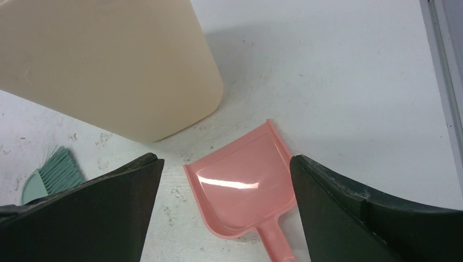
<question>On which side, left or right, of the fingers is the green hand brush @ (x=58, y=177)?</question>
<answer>Should be left.</answer>
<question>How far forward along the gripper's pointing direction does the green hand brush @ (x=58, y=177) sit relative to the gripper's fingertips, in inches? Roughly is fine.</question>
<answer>5 inches ahead.</answer>
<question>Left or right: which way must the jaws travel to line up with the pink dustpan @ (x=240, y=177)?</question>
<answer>Right, as far as I can tell.</answer>
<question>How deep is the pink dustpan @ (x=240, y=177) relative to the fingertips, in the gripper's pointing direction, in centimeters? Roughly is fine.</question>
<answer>Something like 8 centimeters.</answer>
